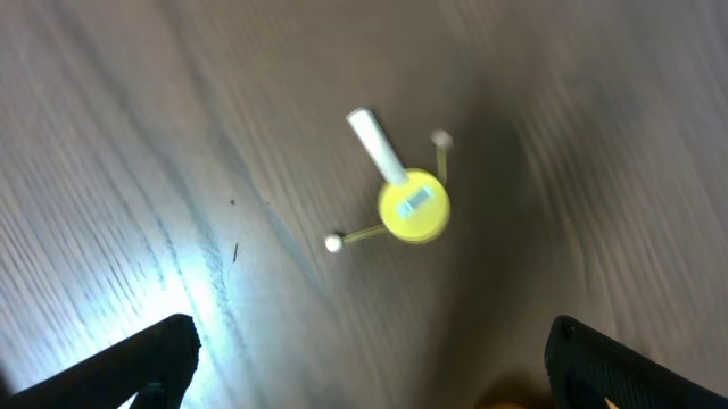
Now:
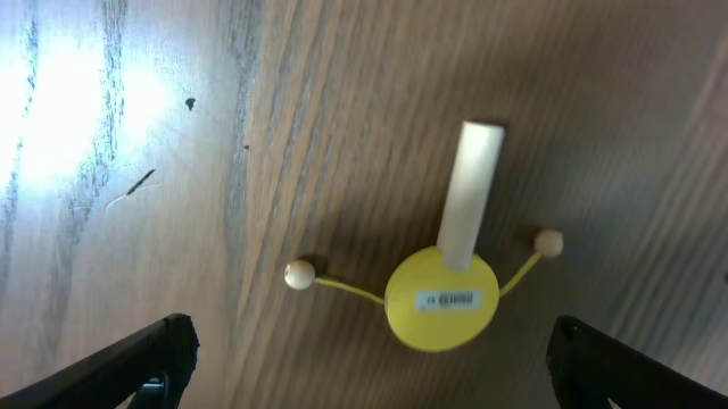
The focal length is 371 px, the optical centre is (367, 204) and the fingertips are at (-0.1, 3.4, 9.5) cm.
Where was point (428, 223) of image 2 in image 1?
[375, 177]
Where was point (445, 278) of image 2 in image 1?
[403, 191]
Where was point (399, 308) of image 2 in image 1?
[395, 222]
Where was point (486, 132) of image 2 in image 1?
[361, 114]
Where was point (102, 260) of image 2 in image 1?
[243, 302]
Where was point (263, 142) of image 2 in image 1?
[273, 196]
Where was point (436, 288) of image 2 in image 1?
[403, 200]
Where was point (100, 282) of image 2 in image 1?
[249, 315]
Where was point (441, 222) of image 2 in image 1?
[378, 168]
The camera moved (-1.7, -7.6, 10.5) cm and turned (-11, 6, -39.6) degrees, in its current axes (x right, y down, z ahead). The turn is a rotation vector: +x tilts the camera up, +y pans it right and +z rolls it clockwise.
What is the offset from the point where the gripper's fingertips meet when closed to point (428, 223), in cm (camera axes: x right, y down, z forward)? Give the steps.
Match in image 1: (375, 177)
Lens distortion: small
Without the rotation = (375, 177) rotated by (11, -6, 39.6) degrees = (379, 108)
Shift in y = 108 − 223 = -115 px
Pixels from centre = 108 − 204 = -96 px
Depth = (focal length × move down − pixels from centre × move ahead) ÷ shift = (371 × (-7.6) − (-96) × 10.5) ÷ (-115) = (-2819.6 − (-1008)) ÷ (-115) = -1811.6 ÷ (-115) = 15.8 cm
Right of the camera = (x − centre x) × depth ÷ focal length = (428 − 367) × 15.8 ÷ 371 = 2.6 cm
Down from the camera = (y − centre y) × depth ÷ focal length = (223 − 204) × 15.8 ÷ 371 = 0.8 cm
Offset = (right, down, depth) − fingertips = (2.6, 0.8, 15.8) − (-0.1, 3.4, 9.5) = (2.7, -2.6, 6.3) cm
Between the fingers? no
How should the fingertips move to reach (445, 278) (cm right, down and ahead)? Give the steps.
Match in image 1: (403, 191)
Lens distortion: small
Without the rotation = (403, 191) rotated by (11, -6, 39.6) degrees = (391, 138)
Shift in y = 138 − 278 = -140 px
Pixels from centre = 138 − 204 = -66 px
Depth = (focal length × move down − pixels from centre × move ahead) ÷ shift = (371 × (-7.6) − (-66) × 10.5) ÷ (-140) = (-2819.6 − (-693)) ÷ (-140) = -2126.6 ÷ (-140) = 15.2 cm
Right of the camera = (x − centre x) × depth ÷ focal length = (445 − 367) × 15.2 ÷ 371 = 3.2 cm
Down from the camera = (y − centre y) × depth ÷ focal length = (278 − 204) × 15.2 ÷ 371 = 3.0 cm
Offset = (right, down, depth) − fingertips = (3.2, 3.0, 15.2) − (-0.1, 3.4, 9.5) = (3.3, -0.4, 5.7) cm
Between the fingers? no
